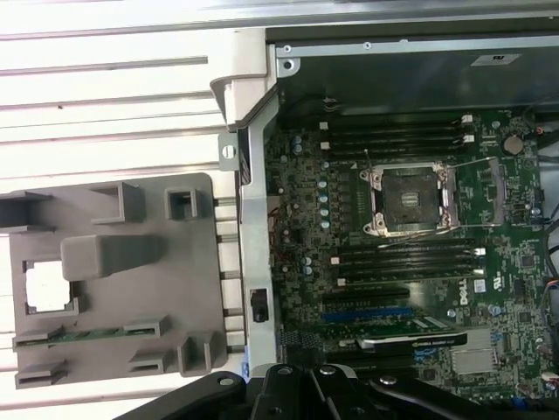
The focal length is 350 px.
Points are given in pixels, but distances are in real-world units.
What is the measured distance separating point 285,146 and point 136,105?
17.1cm

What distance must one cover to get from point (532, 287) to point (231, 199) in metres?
0.334

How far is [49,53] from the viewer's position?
14.97 inches

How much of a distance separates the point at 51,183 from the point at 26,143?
0.171 feet

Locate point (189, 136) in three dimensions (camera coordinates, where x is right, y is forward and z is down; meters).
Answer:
(-0.097, 0.379, -0.087)

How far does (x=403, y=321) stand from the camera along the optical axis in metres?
0.321

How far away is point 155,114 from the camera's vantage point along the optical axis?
380 mm

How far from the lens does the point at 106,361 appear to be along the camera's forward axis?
1.186ft

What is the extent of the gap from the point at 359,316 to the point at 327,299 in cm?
3.6

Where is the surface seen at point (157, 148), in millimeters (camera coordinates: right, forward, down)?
(-132, 378, -73)

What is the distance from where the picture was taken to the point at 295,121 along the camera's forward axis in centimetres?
36.3

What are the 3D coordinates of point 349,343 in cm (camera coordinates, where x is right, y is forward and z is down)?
(6.2, 29.8, 11.1)

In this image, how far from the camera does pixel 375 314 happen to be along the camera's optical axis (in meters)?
0.346

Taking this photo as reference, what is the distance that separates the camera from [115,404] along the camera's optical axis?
1.199 feet

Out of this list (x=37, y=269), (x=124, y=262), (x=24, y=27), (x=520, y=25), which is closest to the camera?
(x=520, y=25)

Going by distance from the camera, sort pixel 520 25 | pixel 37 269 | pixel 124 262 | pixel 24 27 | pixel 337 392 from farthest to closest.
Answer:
pixel 24 27, pixel 37 269, pixel 124 262, pixel 520 25, pixel 337 392

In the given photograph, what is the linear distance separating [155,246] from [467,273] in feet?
1.071

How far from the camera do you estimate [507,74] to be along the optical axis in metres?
0.284

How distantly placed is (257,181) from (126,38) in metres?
0.283

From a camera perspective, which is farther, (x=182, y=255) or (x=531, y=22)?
(x=182, y=255)

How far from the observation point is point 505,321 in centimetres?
36.0

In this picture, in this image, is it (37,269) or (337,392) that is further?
(37,269)

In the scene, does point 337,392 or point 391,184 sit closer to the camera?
point 337,392
